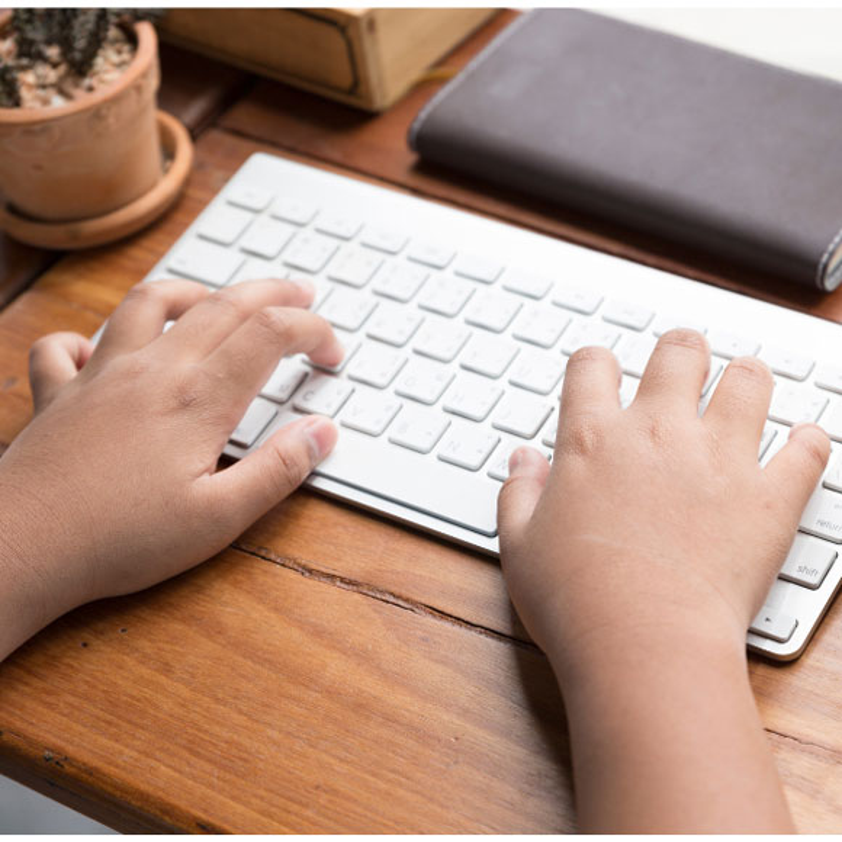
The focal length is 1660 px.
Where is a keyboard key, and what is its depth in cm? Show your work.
Location: (414, 479)
Edge pixels: (336, 449), (495, 513)
Size in the image = sqrt((495 - 336)^2 + (513 - 449)^2) = 171 px
Real size: about 5.9 cm
Depth = focal length * real size / size in the image = 1660 * 5.9 / 171 = 57.3 cm
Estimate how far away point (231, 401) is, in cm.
57.9
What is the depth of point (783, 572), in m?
0.526
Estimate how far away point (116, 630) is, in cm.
55.0
